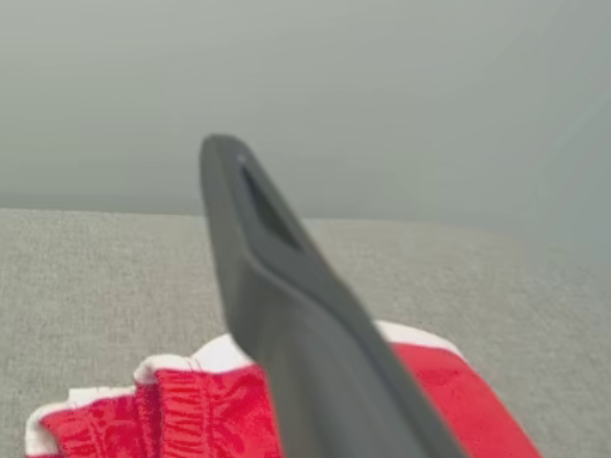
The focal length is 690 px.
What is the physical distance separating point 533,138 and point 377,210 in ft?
0.517

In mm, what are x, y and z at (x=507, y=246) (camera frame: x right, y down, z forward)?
(113, 7, 467)

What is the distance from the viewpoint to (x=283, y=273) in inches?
3.40

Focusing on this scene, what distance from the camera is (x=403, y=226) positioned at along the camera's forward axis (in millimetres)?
471

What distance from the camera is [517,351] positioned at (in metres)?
0.384

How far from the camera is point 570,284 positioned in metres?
0.446

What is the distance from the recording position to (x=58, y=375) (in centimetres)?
29.1

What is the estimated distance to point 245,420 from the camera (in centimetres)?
25.2

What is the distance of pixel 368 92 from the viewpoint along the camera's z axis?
2.204 ft

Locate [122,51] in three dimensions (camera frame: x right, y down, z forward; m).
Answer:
(-0.156, -0.157, 0.591)

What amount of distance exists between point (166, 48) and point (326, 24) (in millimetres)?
139

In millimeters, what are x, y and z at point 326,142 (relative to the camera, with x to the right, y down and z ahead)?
(20, -84, 706)

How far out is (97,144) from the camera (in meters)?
0.657

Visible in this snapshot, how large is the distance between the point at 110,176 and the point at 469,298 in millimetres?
398

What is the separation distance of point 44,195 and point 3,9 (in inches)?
8.72

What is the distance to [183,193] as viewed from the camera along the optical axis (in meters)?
0.718

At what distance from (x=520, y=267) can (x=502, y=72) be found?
0.957 ft

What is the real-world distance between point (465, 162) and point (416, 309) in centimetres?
38.8
